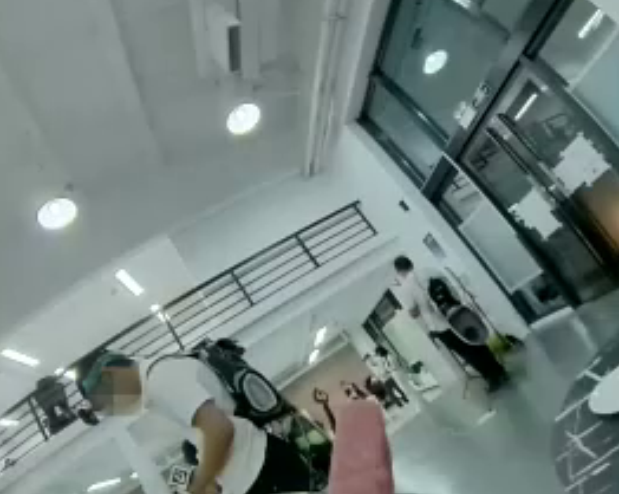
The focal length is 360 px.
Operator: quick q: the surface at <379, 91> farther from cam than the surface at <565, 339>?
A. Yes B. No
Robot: A
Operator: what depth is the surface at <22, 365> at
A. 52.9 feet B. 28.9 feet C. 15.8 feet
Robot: C
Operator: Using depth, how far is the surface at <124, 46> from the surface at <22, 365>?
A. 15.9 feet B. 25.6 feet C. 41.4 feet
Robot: A
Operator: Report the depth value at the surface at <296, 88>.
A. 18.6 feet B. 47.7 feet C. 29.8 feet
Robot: A
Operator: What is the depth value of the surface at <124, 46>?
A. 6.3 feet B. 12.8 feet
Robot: B
